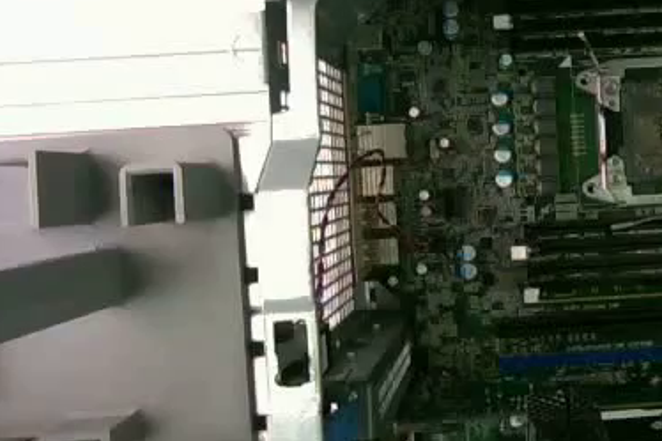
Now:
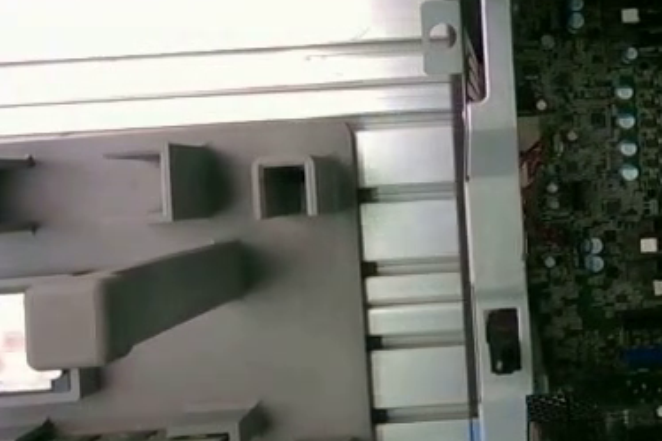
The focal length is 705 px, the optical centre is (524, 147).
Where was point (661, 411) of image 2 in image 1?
[513, 421]
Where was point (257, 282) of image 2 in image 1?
[138, 288]
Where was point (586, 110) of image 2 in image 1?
[463, 117]
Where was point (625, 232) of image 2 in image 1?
[501, 239]
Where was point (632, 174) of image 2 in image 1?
[506, 181]
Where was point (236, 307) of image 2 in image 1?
[116, 312]
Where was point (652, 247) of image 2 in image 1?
[522, 254]
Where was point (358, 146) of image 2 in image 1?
[240, 152]
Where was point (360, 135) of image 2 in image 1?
[242, 142]
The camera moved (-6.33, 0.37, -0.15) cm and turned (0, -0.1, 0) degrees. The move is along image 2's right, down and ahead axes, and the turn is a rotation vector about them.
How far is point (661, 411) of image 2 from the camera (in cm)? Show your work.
In image 1: (513, 421)
Lens distortion: small
Corrected for the turn = (513, 421) rotated by (0, 0.1, 0) degrees = (514, 421)
Shift in x = 514 − 661 = -147 px
Pixels from centre = 514 − 524 = -10 px
Depth = (focal length × move right − pixels from centre × move ahead) ÷ shift = (705 × (-6.33) − (-10) × (-0.15)) ÷ (-147) = (-4462.65 − 1.5) ÷ (-147) = -4464.15 ÷ (-147) = 30.4 cm
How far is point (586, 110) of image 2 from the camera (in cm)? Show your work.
In image 1: (463, 117)
Lens distortion: small
Corrected for the turn = (463, 117) rotated by (0, 0.1, 0) degrees = (464, 117)
Shift in x = 464 − 586 = -122 px
Pixels from centre = 464 − 524 = -60 px
Depth = (focal length × move right − pixels from centre × move ahead) ÷ shift = (705 × (-6.33) − (-60) × (-0.15)) ÷ (-122) = (-4462.65 − 9) ÷ (-122) = -4471.65 ÷ (-122) = 36.7 cm
